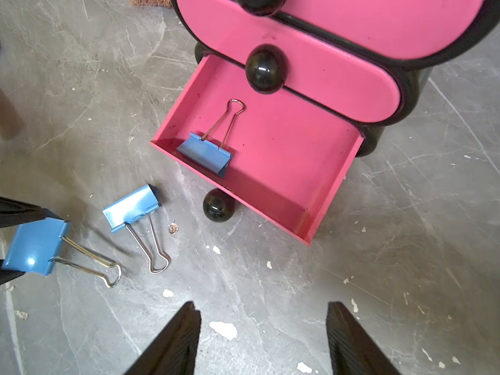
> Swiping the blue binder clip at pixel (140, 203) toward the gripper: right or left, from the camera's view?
right
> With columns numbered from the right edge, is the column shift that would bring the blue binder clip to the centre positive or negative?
negative
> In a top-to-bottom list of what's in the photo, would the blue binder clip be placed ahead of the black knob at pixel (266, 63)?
no
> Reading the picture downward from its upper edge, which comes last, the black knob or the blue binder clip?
the blue binder clip
